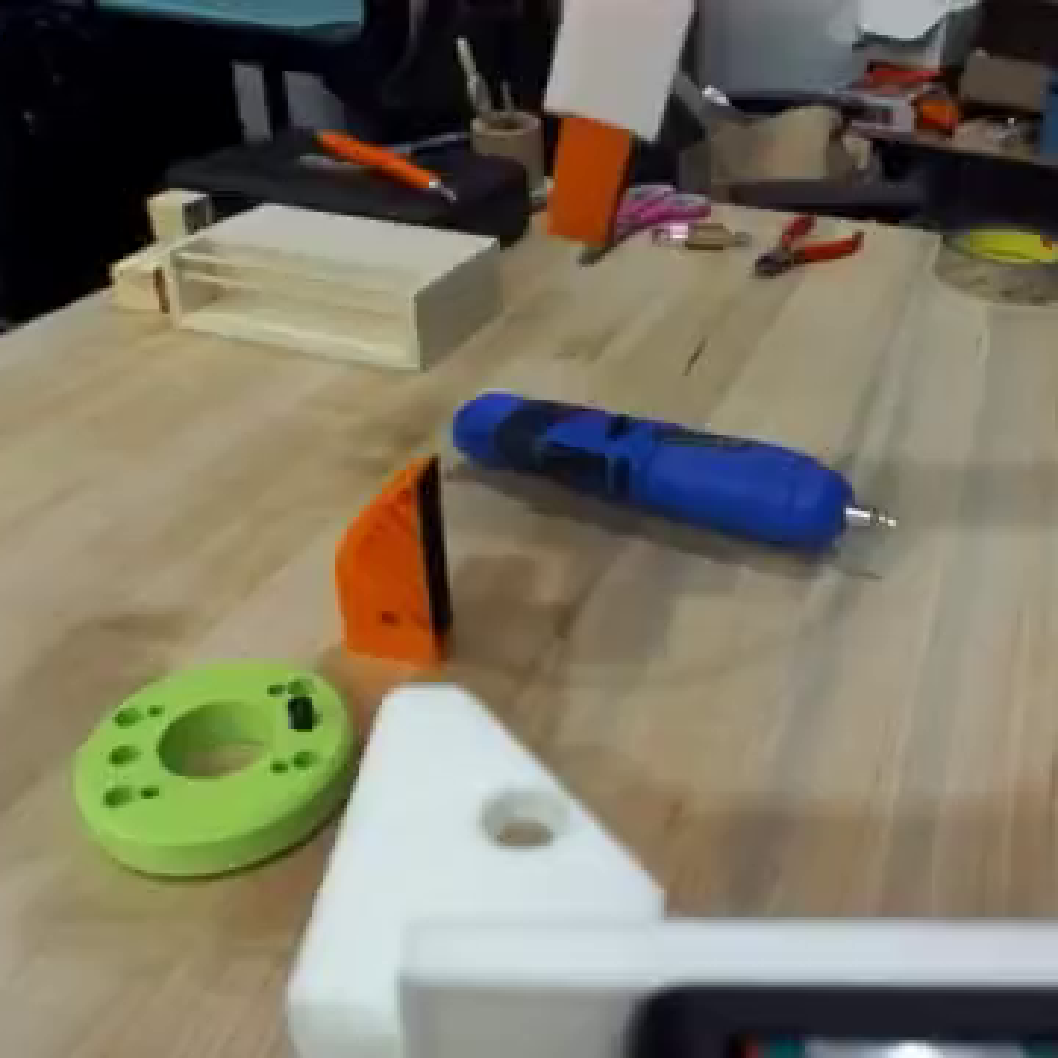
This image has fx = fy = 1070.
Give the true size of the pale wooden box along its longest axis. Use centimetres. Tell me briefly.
Probably 21.6 cm.
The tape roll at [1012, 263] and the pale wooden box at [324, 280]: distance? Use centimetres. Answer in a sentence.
They're about 48.8 cm apart.
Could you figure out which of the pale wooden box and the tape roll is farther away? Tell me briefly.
the tape roll
